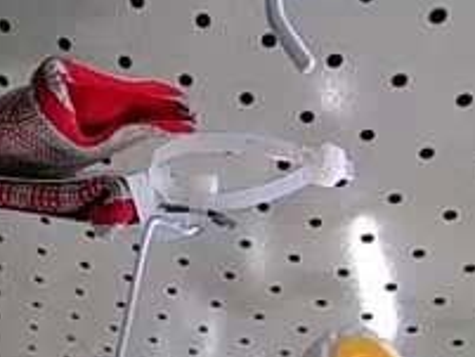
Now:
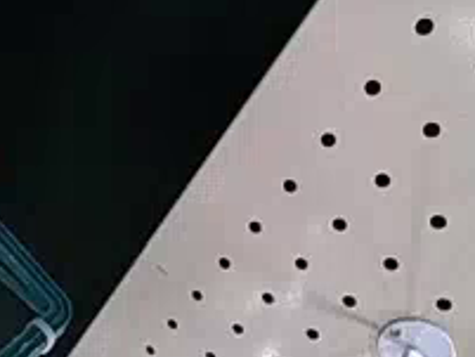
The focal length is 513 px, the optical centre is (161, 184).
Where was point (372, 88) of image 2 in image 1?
[6, 27]
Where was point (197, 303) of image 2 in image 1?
[2, 244]
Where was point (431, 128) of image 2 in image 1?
[64, 44]
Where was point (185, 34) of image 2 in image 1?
out of view
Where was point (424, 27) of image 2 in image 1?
out of view
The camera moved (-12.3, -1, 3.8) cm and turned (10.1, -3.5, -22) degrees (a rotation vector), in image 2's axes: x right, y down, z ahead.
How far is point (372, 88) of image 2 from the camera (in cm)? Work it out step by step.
Match in image 1: (6, 27)
Lens distortion: small
With the camera's turn undone = (6, 27) rotated by (-10.1, 3.5, 22) degrees = (94, 84)
Disparity in x = 94 - 372 = -278 px
Pixels from centre = 94 - 161 = -67 px
Depth = (focal length * move right - pixels from centre * move ahead) / disparity = (513 * (-12.3) - (-67) * 3.8) / (-278) = (-6309.9 - (-254.6)) / (-278) = -6055.3 / (-278) = 21.8 cm
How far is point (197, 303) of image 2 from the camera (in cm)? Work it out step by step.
Match in image 1: (2, 244)
Lens distortion: small
With the camera's turn undone = (2, 244) rotated by (-10.1, 3.5, 22) degrees = (3, 275)
Disparity in x = 3 - 197 = -194 px
Pixels from centre = 3 - 161 = -158 px
Depth = (focal length * move right - pixels from centre * move ahead) / disparity = (513 * (-12.3) - (-158) * 3.8) / (-194) = (-6309.9 - (-600.4)) / (-194) = -5709.5 / (-194) = 29.4 cm
